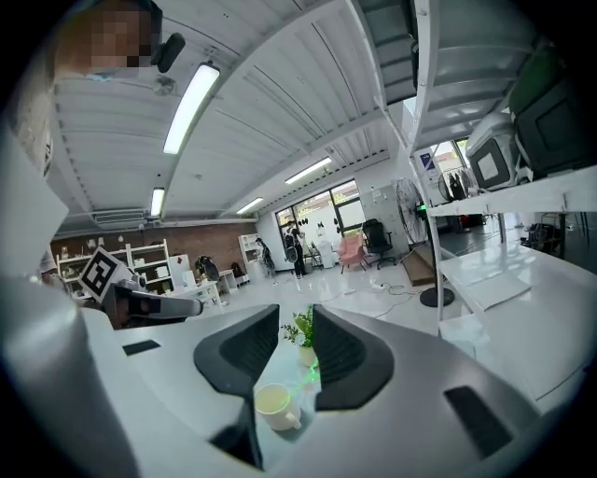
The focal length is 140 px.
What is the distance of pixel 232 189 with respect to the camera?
11.701 ft

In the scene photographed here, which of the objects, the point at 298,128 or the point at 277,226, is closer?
the point at 298,128

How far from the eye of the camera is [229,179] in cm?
304.2

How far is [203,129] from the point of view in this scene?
1.47 meters

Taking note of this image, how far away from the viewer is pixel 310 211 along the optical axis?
4836 mm

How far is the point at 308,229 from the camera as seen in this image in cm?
494.3

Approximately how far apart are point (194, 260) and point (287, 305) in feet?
10.98

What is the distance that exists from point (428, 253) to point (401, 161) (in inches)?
100.51

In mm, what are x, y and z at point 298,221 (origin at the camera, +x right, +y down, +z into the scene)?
(22, -528, 5011)

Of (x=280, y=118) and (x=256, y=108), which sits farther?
(x=280, y=118)

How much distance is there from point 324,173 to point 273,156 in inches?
76.86

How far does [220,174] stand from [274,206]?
2453 millimetres

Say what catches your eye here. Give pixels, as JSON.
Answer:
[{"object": "cup", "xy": [273, 403]}]

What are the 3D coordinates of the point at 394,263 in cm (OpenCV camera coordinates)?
(214.8, 61.3, 278.2)

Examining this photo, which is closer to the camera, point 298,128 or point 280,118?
point 280,118

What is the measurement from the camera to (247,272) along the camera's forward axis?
16.190ft

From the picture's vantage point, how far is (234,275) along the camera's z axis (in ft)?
15.01

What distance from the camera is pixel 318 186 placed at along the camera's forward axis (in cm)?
443.2
